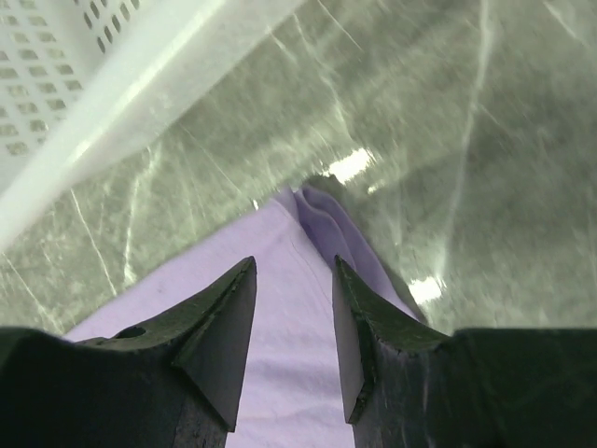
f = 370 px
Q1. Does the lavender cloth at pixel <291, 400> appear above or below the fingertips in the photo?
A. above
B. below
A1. B.

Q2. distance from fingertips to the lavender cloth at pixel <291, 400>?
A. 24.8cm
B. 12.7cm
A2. B.

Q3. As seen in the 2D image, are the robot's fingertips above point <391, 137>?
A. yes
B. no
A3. B.

